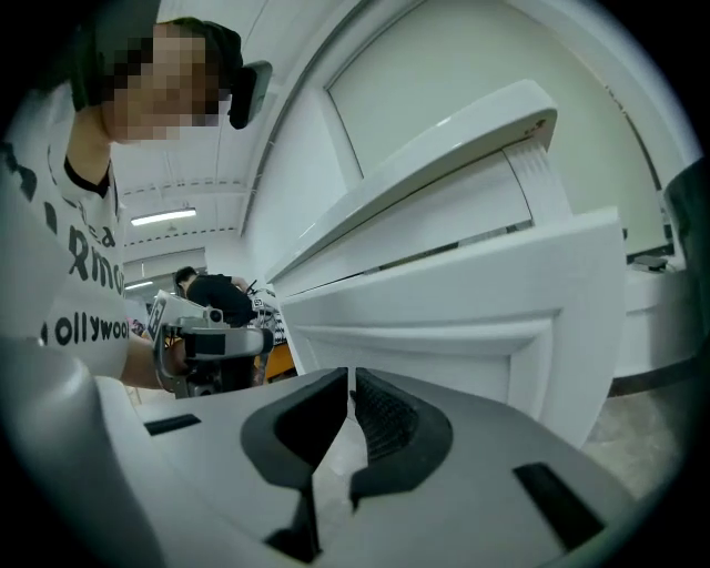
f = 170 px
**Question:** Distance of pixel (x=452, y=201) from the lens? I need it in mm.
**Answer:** 196 millimeters

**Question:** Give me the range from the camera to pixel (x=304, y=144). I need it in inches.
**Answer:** 47.9 inches

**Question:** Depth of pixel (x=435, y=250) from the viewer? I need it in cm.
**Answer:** 23.3 centimeters

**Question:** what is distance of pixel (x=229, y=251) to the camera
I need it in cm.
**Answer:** 376.0 centimeters

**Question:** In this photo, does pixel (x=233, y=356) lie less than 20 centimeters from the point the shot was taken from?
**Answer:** yes

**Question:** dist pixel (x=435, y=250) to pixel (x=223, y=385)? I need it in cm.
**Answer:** 31.7 centimeters

